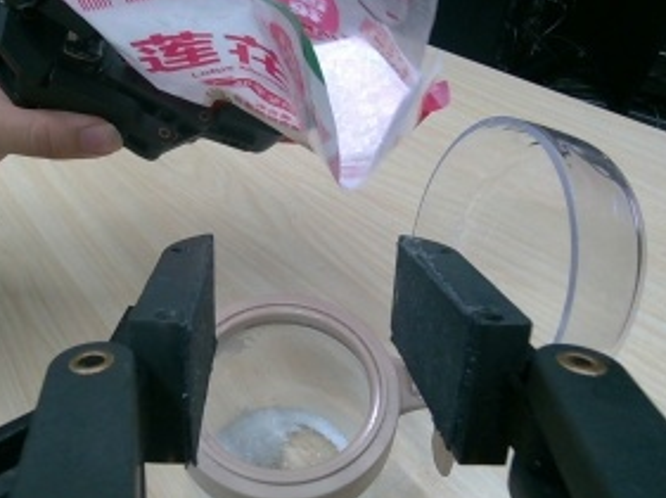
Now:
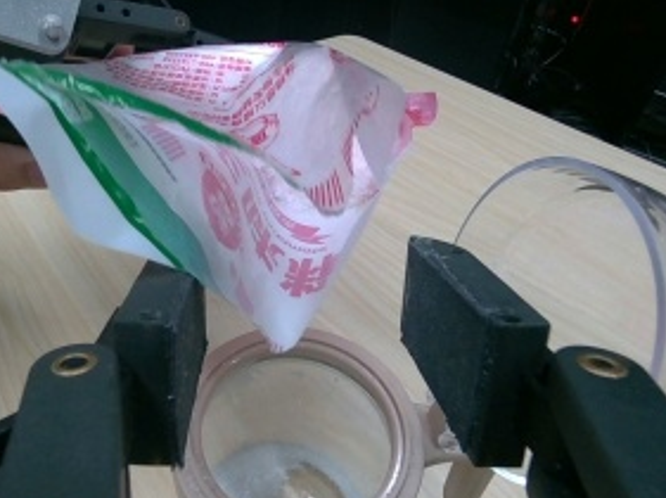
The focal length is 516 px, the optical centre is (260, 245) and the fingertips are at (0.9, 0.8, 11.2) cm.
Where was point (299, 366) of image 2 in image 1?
[289, 331]
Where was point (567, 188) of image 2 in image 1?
[517, 145]
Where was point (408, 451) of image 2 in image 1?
[385, 399]
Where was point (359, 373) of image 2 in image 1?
[343, 335]
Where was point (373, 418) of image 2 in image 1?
[356, 374]
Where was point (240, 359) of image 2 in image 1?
[231, 325]
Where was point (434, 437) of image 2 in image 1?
[409, 387]
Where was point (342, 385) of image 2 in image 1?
[328, 347]
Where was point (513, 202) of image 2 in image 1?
[472, 159]
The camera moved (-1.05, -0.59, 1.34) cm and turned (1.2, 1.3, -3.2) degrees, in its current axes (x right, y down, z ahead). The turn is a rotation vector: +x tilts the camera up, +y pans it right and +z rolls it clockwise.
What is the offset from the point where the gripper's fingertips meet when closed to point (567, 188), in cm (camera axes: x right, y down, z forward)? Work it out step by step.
Same point in image 1: (517, 145)
Lens distortion: small
Corrected for the turn = (517, 145) rotated by (-1.2, -1.3, 3.2) degrees = (506, 171)
Disparity in x = 506 - 567 = -61 px
Pixels from centre = 506 - 260 = 246 px
Depth = (focal length * move right - pixels from centre * move ahead) / disparity = (516 * (-1.05) - 246 * 1.34) / (-61) = (-541.8 - 329.64) / (-61) = -871.44 / (-61) = 14.3 cm
Right of the camera = (x - centre x) * depth / focal length = (567 - 260) * 14.3 / 516 = 8.5 cm
Down from the camera = (y - centre y) * depth / focal length = (188 - 245) * 14.3 / 516 = -1.6 cm
Offset = (right, down, depth) - fingertips = (8.5, -1.6, 14.3) - (0.9, 0.8, 11.2) = (7.6, -2.4, 3.1) cm
If I closed now, would that point be between the fingertips? no
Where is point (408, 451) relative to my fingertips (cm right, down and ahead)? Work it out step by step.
Same point in image 1: (385, 399)
Lens distortion: small
Corrected for the turn = (385, 399) rotated by (-1.2, -1.3, 3.2) degrees = (364, 416)
Disparity in x = 364 - 408 = -44 px
Pixels from centre = 364 - 260 = 104 px
Depth = (focal length * move right - pixels from centre * move ahead) / disparity = (516 * (-1.05) - 104 * 1.34) / (-44) = (-541.8 - 139.36) / (-44) = -681.16 / (-44) = 15.5 cm
Right of the camera = (x - centre x) * depth / focal length = (408 - 260) * 15.5 / 516 = 4.4 cm
Down from the camera = (y - centre y) * depth / focal length = (451 - 245) * 15.5 / 516 = 6.2 cm
Offset = (right, down, depth) - fingertips = (4.4, 6.2, 15.5) - (0.9, 0.8, 11.2) = (3.5, 5.4, 4.3) cm
If I closed now, would that point be between the fingertips? no
